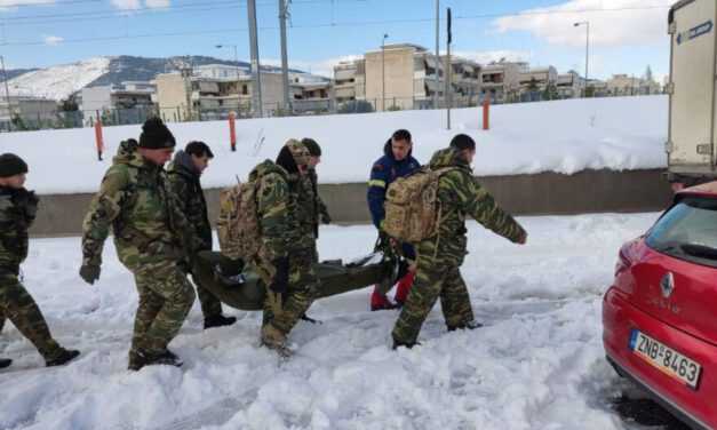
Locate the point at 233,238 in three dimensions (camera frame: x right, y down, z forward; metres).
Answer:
(-0.94, 0.18, 3.87)

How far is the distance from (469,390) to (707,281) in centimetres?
158

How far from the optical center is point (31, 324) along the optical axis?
3.99 metres

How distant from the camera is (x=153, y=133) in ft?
11.8

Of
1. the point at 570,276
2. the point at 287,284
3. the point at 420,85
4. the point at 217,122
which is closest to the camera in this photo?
the point at 287,284

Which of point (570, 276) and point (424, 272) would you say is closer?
point (424, 272)

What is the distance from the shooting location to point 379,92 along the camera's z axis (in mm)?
76250

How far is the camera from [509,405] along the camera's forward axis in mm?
3117

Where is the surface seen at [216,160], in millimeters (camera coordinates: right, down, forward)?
(-3055, -1170, 11023)

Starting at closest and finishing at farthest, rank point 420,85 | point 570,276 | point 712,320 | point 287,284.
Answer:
point 712,320 < point 287,284 < point 570,276 < point 420,85

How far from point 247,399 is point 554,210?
24.0 feet

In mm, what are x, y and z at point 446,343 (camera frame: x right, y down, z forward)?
(695, 1015, 4039)

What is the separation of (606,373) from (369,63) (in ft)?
259

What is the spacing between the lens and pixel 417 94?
240 ft

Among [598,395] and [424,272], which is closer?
[598,395]

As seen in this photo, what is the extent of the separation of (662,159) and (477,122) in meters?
4.45

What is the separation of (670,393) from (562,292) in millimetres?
3054

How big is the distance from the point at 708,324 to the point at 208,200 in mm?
8282

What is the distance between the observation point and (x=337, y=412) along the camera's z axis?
125 inches

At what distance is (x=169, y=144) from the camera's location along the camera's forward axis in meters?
3.69

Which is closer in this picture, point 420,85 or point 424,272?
point 424,272

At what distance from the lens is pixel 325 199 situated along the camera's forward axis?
30.1 feet

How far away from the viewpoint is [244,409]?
3.22 meters
